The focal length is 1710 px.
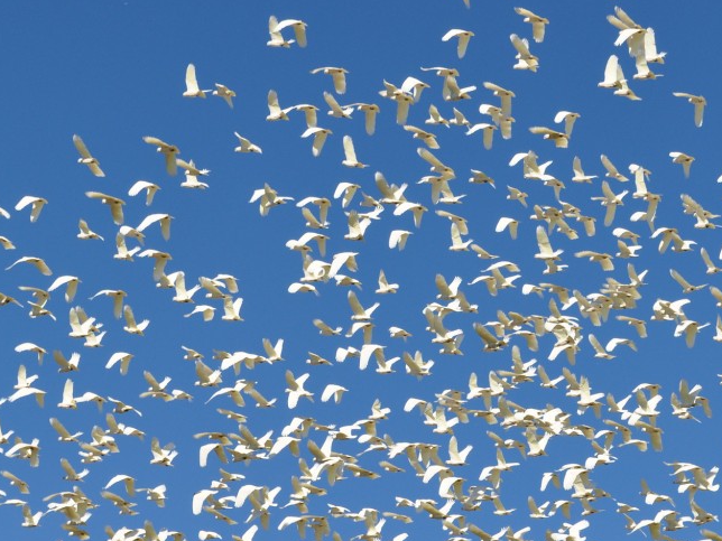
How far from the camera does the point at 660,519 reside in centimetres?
3170

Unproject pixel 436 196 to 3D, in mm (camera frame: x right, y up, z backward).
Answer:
(1370, 1339, -30964)

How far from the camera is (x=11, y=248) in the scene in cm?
2997

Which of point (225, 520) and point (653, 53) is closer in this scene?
point (653, 53)

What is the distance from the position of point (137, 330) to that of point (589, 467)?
345 inches

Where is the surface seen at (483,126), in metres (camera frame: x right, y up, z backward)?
(2.18, 2.57, -30.44)

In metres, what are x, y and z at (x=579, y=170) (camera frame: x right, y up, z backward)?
(3.87, 1.77, -30.28)

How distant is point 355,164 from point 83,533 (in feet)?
28.3

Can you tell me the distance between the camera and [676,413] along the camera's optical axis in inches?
1250

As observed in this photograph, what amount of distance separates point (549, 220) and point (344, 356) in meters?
4.70

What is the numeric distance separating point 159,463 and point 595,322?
8.57m

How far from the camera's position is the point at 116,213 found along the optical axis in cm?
3033

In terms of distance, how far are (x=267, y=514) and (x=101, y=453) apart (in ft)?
11.1

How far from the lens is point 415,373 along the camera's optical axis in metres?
32.5

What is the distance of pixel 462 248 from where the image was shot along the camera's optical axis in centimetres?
3126

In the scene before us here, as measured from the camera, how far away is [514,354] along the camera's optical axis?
31.8m

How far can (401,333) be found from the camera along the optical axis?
104 ft

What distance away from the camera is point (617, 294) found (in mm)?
30526

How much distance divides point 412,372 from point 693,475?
18.3ft

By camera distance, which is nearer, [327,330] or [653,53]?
[653,53]
